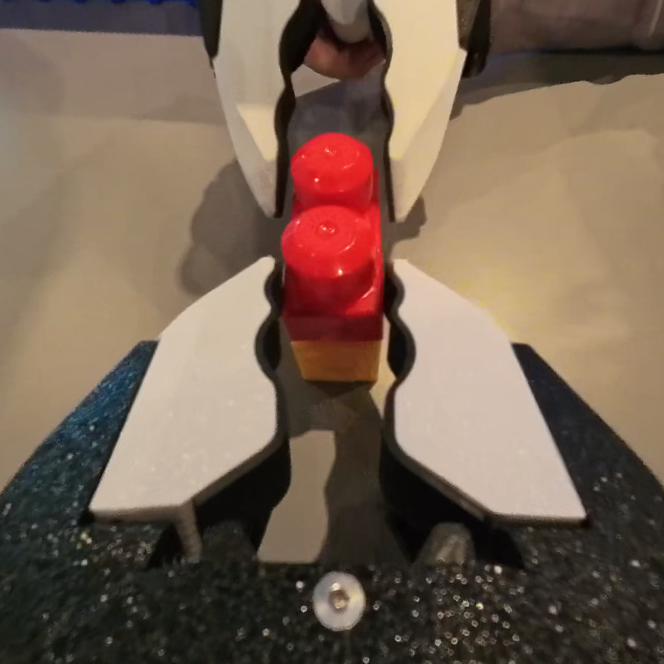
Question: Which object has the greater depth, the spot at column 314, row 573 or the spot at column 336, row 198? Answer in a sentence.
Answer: Comparing how far the spot at column 314, row 573 and the spot at column 336, row 198 are from the camera, the farther is the spot at column 336, row 198.

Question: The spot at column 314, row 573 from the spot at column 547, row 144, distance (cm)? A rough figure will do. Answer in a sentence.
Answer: The actual distance between the spot at column 314, row 573 and the spot at column 547, row 144 is close to 26 cm.

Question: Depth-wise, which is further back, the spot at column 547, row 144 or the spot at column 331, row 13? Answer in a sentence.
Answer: Between the spot at column 547, row 144 and the spot at column 331, row 13, the more distant from the lens is the spot at column 547, row 144.

